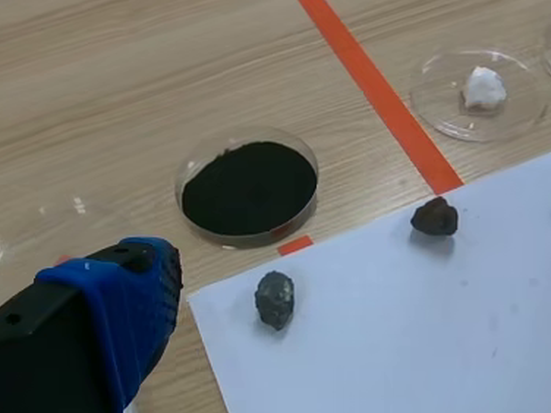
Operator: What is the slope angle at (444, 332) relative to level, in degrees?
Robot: 1 degree
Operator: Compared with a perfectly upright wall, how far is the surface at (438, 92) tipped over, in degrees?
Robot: 90 degrees
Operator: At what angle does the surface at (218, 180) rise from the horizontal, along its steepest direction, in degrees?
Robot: 2 degrees
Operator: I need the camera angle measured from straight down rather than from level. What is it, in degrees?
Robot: 39 degrees
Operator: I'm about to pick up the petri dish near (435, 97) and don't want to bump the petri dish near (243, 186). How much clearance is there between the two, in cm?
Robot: 8.1 centimetres
